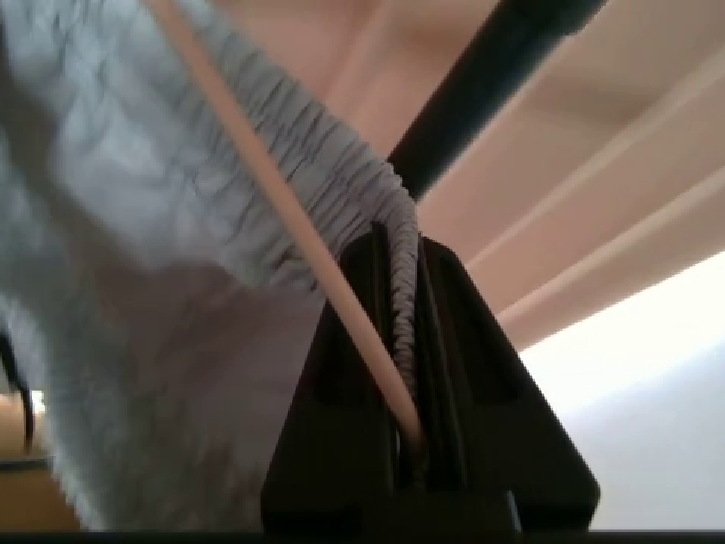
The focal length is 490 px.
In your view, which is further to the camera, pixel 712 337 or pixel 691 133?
pixel 712 337

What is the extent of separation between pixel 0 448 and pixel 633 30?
1015 millimetres

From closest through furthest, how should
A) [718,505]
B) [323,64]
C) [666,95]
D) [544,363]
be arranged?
[323,64], [666,95], [718,505], [544,363]

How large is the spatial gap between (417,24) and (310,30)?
0.240 ft

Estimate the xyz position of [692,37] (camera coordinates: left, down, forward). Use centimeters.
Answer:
(-28.4, -20.2, 41.7)

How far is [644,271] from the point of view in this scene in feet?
2.751

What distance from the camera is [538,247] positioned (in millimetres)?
735

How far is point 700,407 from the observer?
78.1 centimetres

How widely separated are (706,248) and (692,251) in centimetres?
2.0

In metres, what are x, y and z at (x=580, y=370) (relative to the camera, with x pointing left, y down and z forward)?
(-0.434, 0.197, 0.968)

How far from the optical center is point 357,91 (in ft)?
1.230

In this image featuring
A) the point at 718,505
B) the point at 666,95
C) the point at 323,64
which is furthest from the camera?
the point at 718,505

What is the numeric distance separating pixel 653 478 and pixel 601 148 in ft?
2.001

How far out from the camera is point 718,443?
29.74 inches

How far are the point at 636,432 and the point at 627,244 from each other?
357 millimetres

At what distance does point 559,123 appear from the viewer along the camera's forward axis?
0.487 m

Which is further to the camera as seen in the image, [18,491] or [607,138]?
[18,491]

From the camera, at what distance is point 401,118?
42.2cm

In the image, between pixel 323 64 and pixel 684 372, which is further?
pixel 684 372

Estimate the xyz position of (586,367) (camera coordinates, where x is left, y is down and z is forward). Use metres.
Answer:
(-0.440, 0.189, 0.955)

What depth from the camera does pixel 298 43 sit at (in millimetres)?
321

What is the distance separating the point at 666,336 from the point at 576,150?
0.478m

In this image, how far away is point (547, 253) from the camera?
0.753m
